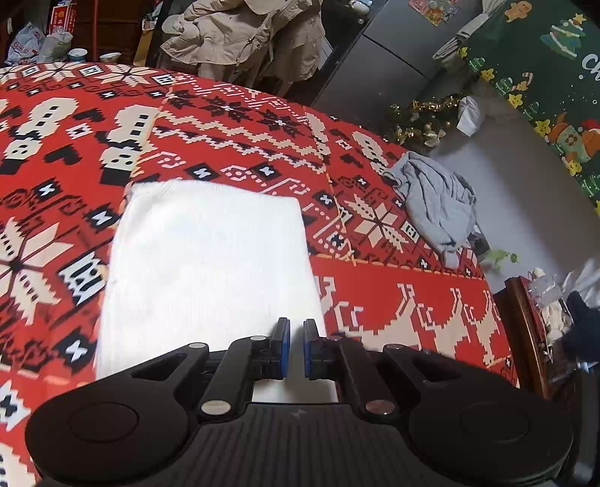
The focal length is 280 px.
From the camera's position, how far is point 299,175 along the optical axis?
320mm

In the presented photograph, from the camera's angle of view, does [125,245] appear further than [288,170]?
No

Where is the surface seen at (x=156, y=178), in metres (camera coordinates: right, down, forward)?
(-0.130, -0.077, 0.223)

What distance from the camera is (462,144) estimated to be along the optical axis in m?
1.12

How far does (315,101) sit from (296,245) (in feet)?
4.79

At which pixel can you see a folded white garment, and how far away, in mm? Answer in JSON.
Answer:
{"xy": [210, 270], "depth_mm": 157}

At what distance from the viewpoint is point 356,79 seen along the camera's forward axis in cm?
124.2

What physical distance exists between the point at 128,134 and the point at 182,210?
16.2cm

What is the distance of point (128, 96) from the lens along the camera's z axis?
25.9 cm

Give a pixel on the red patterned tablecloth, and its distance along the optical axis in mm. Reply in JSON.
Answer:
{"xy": [413, 300], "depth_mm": 296}

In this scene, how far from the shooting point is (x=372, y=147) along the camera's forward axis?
46.8 centimetres

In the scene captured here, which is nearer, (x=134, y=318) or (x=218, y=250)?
(x=134, y=318)

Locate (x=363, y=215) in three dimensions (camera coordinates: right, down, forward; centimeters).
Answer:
(7.9, -5.8, 33.5)

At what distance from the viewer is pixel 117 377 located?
0.06 m

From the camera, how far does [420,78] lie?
47.30 inches

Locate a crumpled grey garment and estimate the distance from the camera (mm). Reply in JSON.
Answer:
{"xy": [439, 210], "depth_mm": 396}

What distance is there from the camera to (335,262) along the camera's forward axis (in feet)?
0.89

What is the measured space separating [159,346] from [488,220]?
127.3 centimetres

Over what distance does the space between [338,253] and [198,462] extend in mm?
250

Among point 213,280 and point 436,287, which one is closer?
point 213,280
